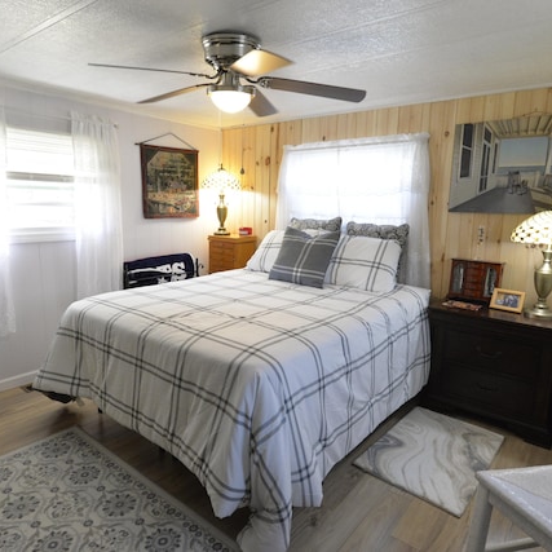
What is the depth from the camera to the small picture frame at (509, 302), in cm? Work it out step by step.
Opposite edges: (490, 297), (524, 303)
True size across the line of sight ≈ 22.3 cm
Apparent size = √((524 − 490)² + (303 − 297)²) = 35 px
Focal length ≈ 410 px
Distance from the camera = focal length × true size ÷ apparent size = 410 × 22.3 ÷ 35 = 261.2 cm
